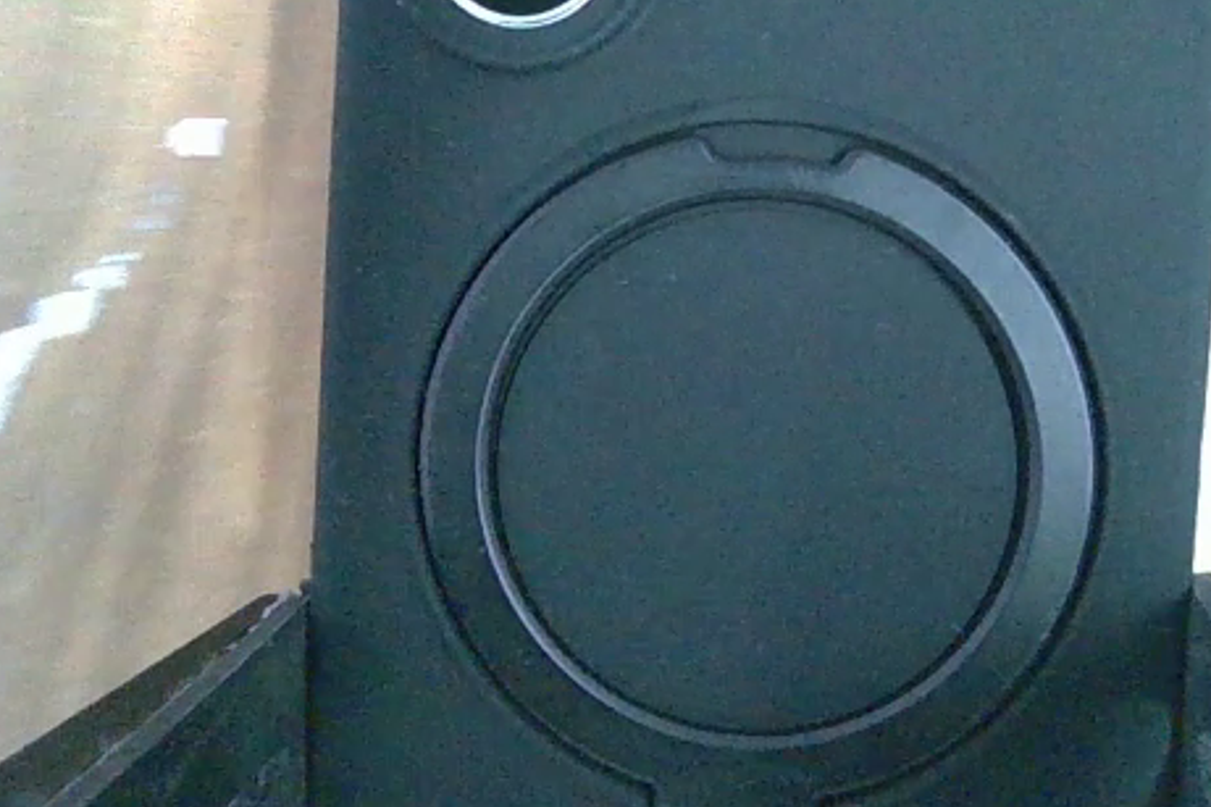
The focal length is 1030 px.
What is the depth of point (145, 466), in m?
0.11
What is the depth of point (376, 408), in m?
0.08
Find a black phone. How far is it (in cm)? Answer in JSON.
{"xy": [784, 27], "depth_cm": 8.0}
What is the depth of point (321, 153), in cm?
11.1
